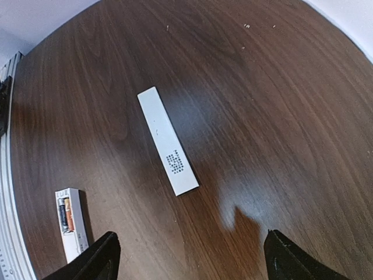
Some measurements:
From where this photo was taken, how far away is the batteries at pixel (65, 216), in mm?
Approx. 213 mm
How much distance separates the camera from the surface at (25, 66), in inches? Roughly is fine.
Approx. 15 in
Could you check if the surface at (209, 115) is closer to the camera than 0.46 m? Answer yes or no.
Yes
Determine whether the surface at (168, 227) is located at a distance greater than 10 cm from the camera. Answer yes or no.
Yes
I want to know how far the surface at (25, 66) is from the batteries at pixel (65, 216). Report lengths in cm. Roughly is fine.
Approx. 46 cm
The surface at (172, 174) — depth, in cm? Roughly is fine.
Approx. 23 cm
